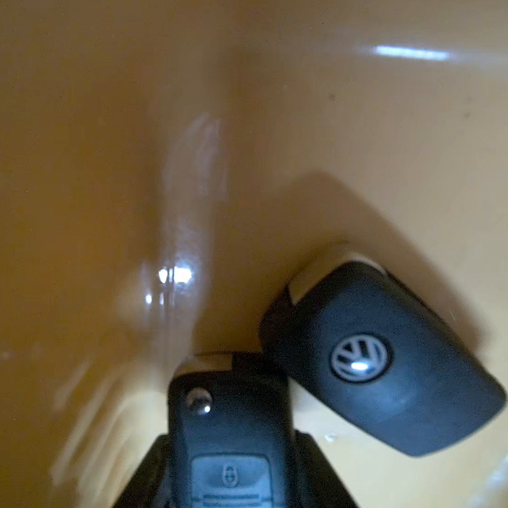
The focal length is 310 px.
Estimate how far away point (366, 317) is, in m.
0.07
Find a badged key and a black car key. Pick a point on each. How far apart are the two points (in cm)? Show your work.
Badged key: pixel (382, 361), depth ~ 7.8 cm
Black car key: pixel (229, 471), depth ~ 7.8 cm
Offset in the image plane ~ 4.6 cm
Depth offset = 7.8 - 7.8 = 0.0 cm
Straight-line distance = sqrt(offset in the image plane**2 + depth offset**2) = sqrt(4.6**2 + 0.0**2) = 4.6 cm
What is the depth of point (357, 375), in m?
0.08
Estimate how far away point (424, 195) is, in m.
0.07
